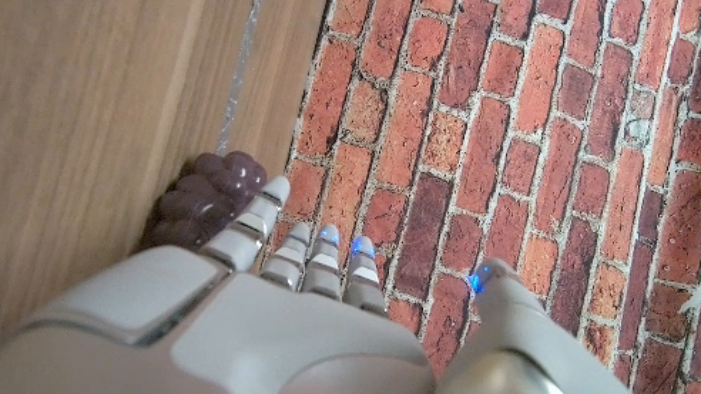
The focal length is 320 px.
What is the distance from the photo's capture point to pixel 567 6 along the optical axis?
579 millimetres

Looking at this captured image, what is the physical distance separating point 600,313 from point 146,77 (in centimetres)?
69.0

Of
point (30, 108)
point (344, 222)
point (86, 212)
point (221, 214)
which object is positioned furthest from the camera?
point (344, 222)

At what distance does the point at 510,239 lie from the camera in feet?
1.728

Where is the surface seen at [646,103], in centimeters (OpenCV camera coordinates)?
(53.1, -15.4, 57.8)

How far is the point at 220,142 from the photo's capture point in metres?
0.257

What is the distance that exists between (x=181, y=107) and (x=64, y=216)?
88mm

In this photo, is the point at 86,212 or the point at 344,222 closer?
the point at 86,212

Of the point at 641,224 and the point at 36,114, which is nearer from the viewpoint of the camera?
the point at 36,114

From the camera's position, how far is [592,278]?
53.5 cm

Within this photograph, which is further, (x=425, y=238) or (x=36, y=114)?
(x=425, y=238)

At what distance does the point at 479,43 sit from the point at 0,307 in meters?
0.628

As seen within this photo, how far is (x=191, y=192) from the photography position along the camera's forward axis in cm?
18.6

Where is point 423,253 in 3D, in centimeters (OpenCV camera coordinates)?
(12.0, 8.7, 51.4)

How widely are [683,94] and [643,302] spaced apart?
1.178 feet

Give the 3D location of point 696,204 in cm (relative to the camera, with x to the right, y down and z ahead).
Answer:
(61.9, 1.3, 56.6)

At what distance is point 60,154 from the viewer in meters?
0.121

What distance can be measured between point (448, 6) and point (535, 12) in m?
0.155

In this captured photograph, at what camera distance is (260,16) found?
285mm

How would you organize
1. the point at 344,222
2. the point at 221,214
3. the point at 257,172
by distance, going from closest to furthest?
1. the point at 221,214
2. the point at 257,172
3. the point at 344,222

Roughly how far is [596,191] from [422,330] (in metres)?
0.377

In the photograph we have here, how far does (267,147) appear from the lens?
0.394 metres

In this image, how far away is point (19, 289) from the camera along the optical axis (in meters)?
0.115
